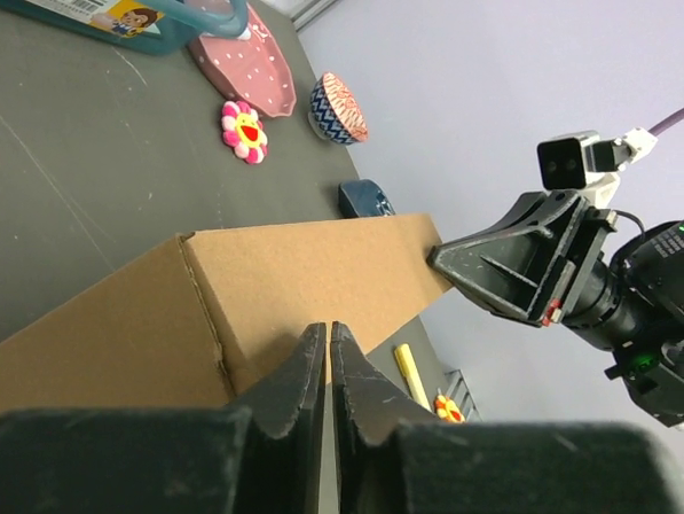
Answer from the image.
To bring the tool in line with the flower at (244, 134), nudge it left.
The remaining forward travel before the fingers are even with the flower at (244, 134) is 14.0 inches.
The distance separating the cardboard at (181, 329) from the fingertips is 1.8 inches.
